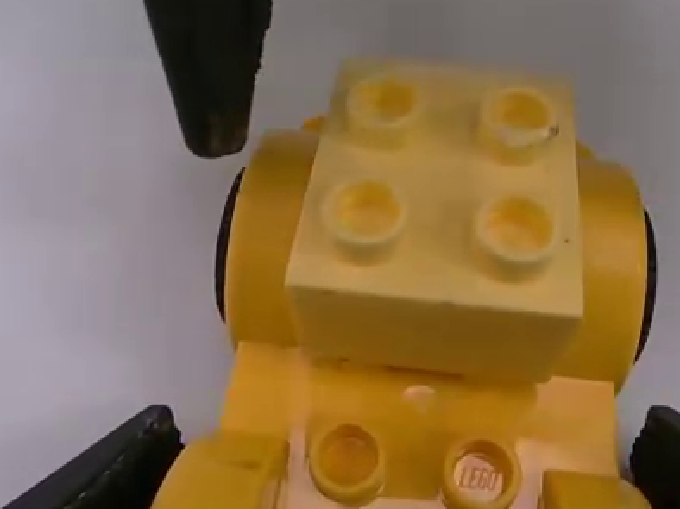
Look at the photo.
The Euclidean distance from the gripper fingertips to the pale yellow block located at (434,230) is 36mm.
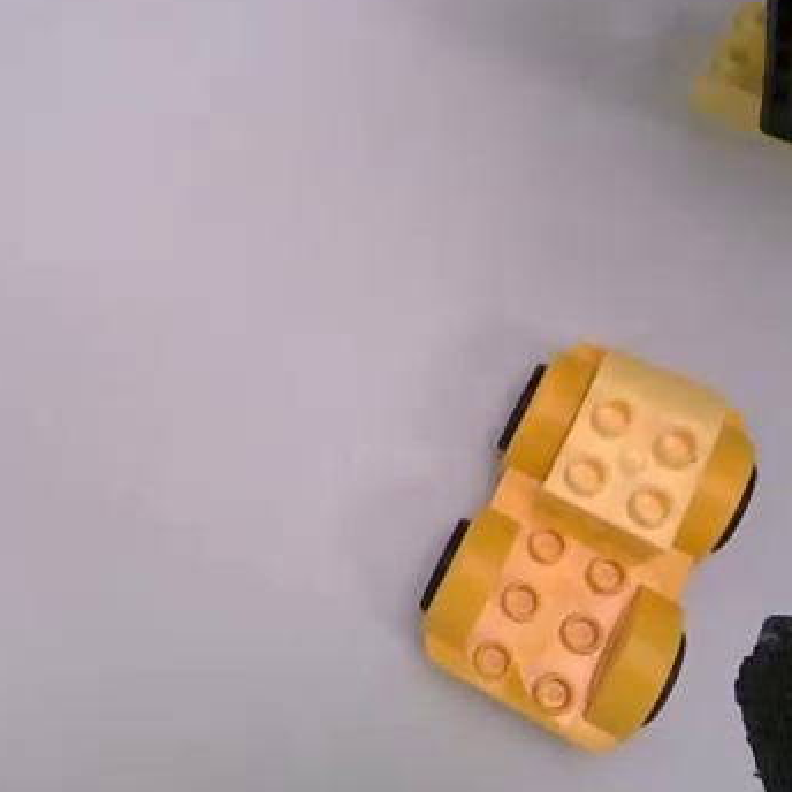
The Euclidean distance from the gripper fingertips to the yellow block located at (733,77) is 258mm.
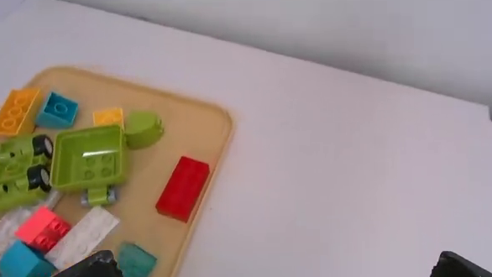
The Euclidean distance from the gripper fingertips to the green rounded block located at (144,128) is 305mm.
